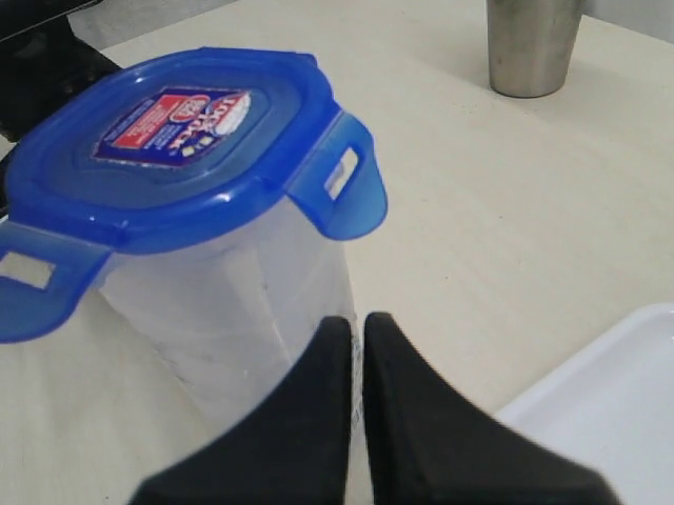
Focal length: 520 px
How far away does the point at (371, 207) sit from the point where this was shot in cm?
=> 14.9 centimeters
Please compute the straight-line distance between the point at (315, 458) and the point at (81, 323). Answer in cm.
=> 31.7 centimeters
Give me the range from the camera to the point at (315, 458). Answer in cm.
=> 6.0 centimeters
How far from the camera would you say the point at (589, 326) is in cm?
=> 27.8 centimeters
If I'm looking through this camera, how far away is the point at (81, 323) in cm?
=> 33.3 centimeters
